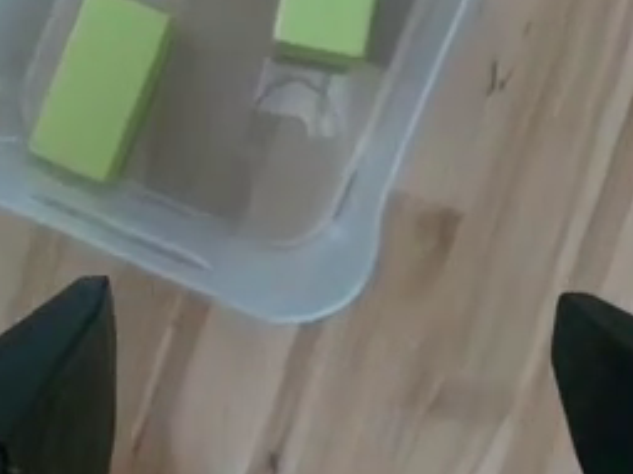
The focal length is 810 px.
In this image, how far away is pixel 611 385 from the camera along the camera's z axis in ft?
0.297

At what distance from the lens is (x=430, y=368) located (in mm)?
299

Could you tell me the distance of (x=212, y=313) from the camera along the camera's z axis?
29.5 cm

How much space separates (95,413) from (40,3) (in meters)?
0.231

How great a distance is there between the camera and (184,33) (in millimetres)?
286

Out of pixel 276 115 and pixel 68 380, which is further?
pixel 276 115

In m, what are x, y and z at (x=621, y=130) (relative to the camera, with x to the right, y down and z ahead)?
(0.113, -0.040, 0.294)

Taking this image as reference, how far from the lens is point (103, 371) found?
0.313 feet

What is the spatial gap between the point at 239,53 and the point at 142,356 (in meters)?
0.115

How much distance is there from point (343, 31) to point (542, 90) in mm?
85

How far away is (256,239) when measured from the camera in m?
0.294

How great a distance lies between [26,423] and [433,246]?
9.40 inches

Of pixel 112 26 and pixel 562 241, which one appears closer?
pixel 112 26

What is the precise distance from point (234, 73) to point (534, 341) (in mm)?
148

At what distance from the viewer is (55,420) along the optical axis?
0.075 m

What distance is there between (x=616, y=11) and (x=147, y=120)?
0.176 m

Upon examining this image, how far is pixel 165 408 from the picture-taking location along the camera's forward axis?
297 millimetres

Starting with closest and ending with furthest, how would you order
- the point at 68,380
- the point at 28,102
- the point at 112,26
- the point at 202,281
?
the point at 68,380 → the point at 202,281 → the point at 112,26 → the point at 28,102

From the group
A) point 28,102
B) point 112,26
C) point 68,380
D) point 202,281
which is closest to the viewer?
point 68,380

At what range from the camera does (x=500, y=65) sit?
0.956ft

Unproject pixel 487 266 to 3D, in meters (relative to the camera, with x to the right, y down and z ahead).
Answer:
(0.063, 0.011, 0.297)

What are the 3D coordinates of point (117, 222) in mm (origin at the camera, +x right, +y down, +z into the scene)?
(-70, -5, 283)
